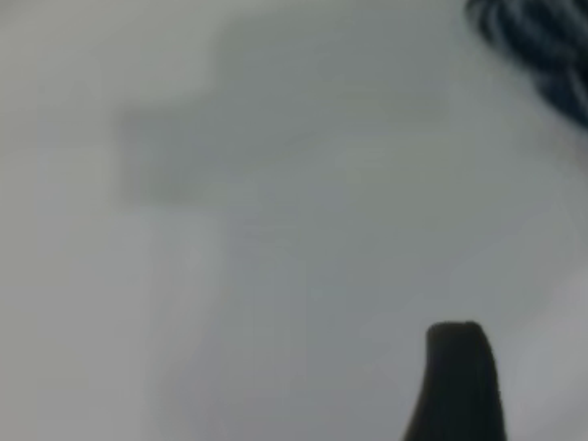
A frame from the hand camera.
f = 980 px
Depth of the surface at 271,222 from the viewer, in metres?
Roughly 0.273 metres
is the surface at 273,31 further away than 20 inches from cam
No
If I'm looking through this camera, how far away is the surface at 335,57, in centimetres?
Roughly 26.5 centimetres
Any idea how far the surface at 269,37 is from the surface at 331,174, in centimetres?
Roughly 4.1 centimetres
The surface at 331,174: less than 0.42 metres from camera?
Yes
